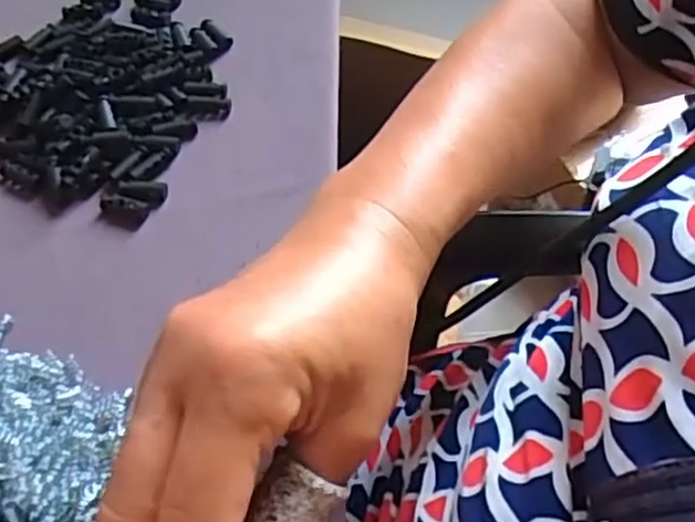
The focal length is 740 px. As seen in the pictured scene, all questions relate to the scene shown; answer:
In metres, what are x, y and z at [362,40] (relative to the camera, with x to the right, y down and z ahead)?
(0.018, -0.267, 0.864)

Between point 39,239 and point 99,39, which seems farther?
point 99,39

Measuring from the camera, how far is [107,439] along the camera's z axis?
0.327 m

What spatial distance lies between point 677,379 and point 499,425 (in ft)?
0.299

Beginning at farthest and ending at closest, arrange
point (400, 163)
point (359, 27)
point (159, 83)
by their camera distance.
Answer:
1. point (359, 27)
2. point (159, 83)
3. point (400, 163)

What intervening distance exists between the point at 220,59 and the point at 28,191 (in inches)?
5.16

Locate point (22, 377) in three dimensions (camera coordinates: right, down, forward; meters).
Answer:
(-0.140, 0.049, 0.340)

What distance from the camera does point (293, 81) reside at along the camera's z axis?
429 mm

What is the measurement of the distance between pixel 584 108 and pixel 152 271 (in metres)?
0.223

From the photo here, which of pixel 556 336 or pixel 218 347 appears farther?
pixel 556 336

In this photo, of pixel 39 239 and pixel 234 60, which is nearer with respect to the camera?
pixel 39 239

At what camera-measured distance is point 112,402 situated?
33.6cm

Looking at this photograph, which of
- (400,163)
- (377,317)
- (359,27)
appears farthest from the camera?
(359,27)

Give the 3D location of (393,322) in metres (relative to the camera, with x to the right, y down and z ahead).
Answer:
(0.015, 0.018, 0.234)

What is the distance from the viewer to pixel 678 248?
211mm

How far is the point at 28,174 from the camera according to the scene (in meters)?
0.399

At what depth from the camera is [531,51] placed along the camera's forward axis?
31.1 cm

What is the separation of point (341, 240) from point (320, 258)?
0.011 meters

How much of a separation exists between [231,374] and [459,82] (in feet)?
0.548

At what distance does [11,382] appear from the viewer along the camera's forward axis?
338mm

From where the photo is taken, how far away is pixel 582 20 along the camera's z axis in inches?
12.55

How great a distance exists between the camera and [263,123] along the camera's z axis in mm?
419
